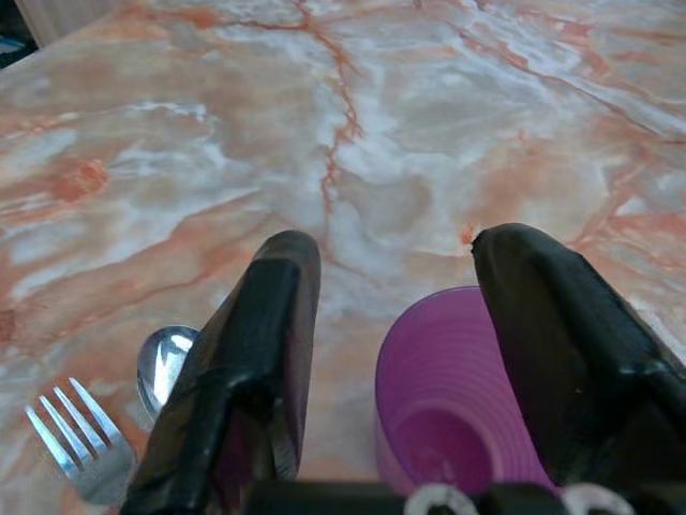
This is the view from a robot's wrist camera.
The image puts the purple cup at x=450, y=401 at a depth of 183 millimeters.
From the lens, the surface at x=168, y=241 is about 259 millimeters away.
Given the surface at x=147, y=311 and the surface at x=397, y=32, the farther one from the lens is the surface at x=397, y=32.
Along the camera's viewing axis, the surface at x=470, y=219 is 285 millimeters out.
